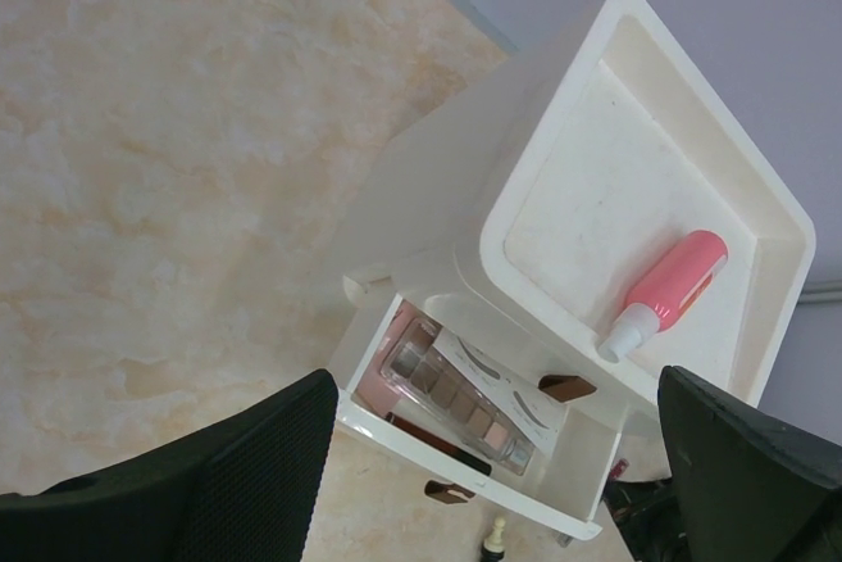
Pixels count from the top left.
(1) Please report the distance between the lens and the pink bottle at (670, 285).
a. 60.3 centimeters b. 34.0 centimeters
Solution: b
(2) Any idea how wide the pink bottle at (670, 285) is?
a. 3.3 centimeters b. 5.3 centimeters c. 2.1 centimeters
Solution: a
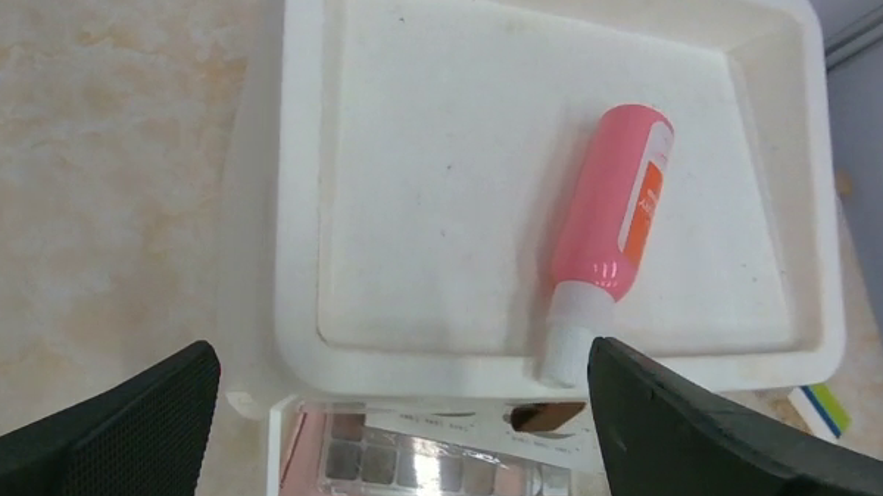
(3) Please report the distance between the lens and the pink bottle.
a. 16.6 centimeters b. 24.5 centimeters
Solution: b
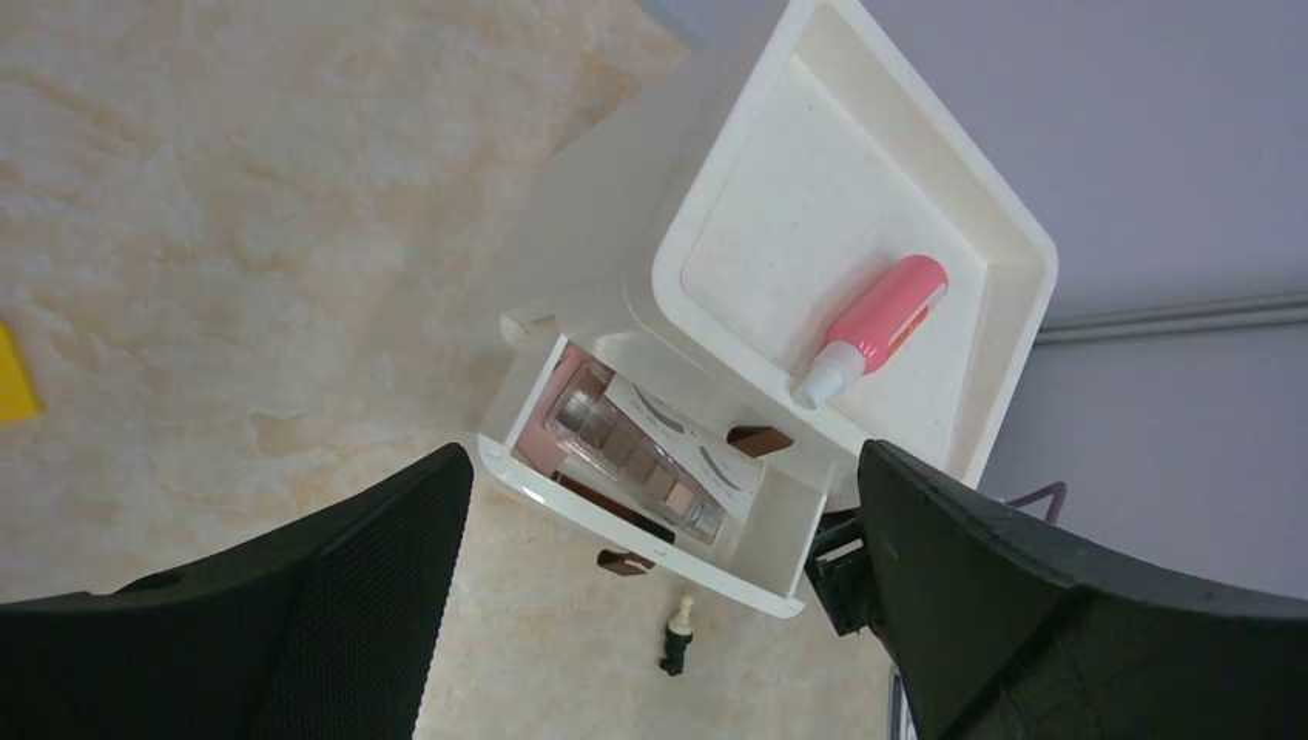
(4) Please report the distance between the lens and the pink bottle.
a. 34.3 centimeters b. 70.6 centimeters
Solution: a
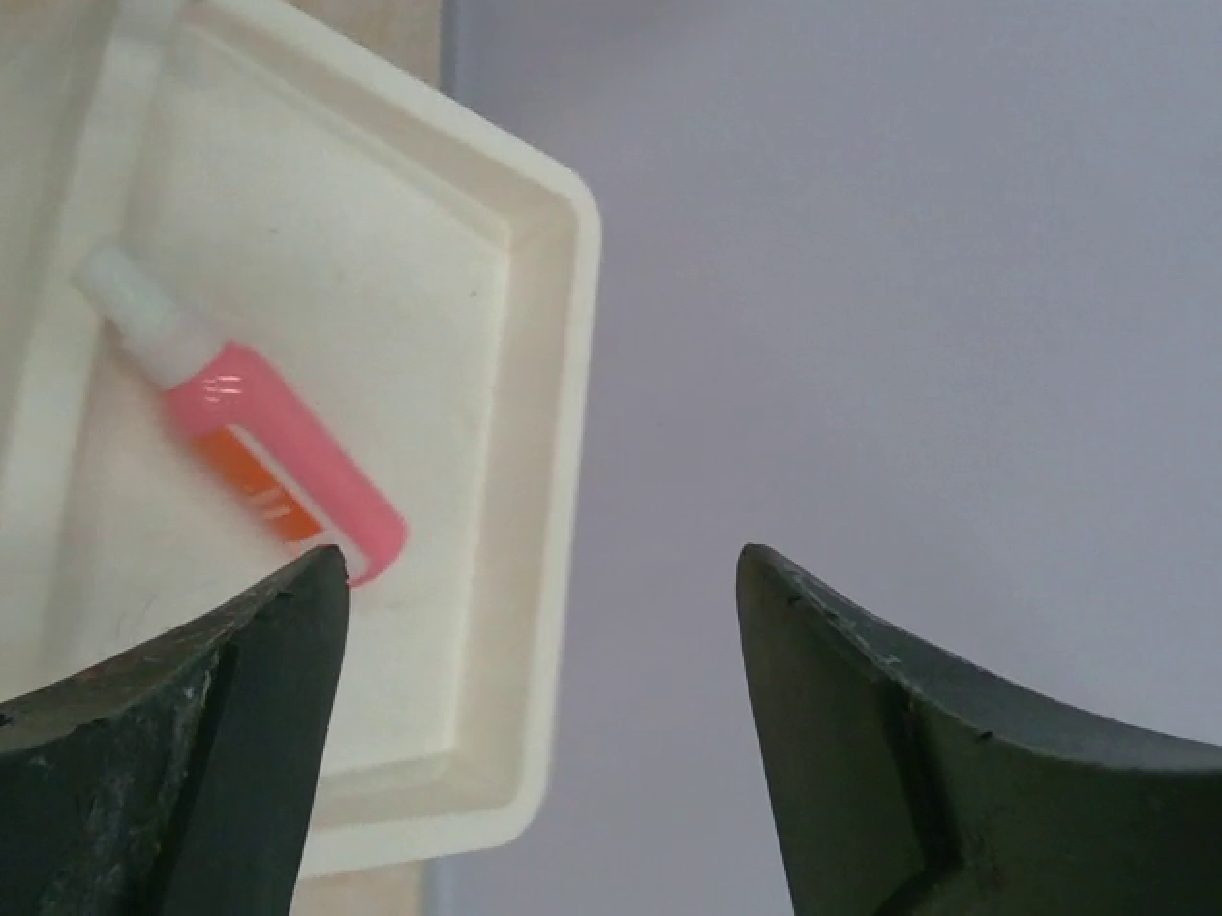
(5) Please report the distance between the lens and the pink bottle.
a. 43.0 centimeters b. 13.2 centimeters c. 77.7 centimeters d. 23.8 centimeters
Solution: d
